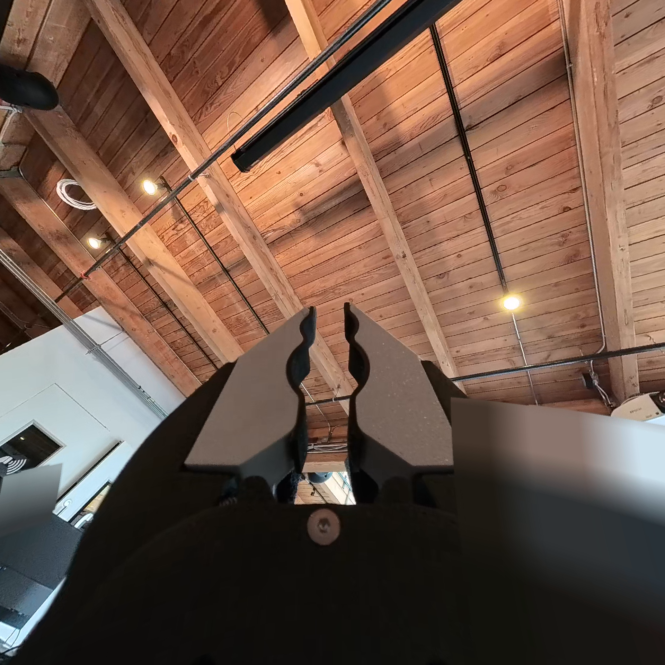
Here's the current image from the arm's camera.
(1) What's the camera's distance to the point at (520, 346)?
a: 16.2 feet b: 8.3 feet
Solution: b
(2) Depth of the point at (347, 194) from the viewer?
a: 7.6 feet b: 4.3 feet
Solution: a
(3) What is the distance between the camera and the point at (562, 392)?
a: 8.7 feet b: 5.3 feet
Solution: a
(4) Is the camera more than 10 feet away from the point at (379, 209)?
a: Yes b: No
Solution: b
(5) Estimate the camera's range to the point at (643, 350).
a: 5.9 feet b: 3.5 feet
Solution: a
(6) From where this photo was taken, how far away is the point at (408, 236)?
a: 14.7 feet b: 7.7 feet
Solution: b
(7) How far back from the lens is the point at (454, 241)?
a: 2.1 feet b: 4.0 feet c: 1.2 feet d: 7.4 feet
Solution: d
